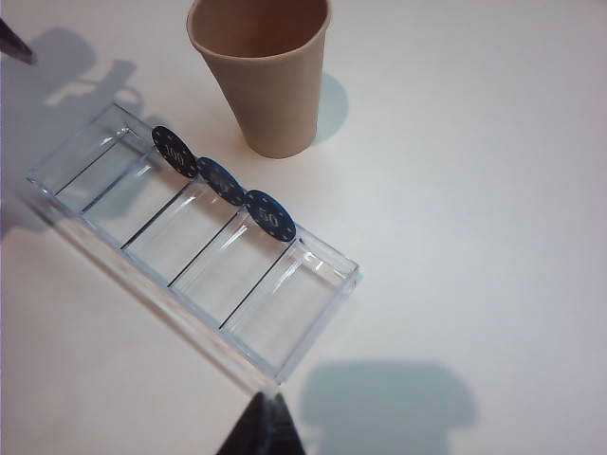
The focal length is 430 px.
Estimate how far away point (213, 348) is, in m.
0.241
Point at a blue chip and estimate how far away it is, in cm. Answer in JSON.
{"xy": [268, 213], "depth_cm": 24.8}
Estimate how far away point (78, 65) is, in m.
0.354
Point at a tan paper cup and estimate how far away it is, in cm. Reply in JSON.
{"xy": [260, 46], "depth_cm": 26.8}
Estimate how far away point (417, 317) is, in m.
0.242
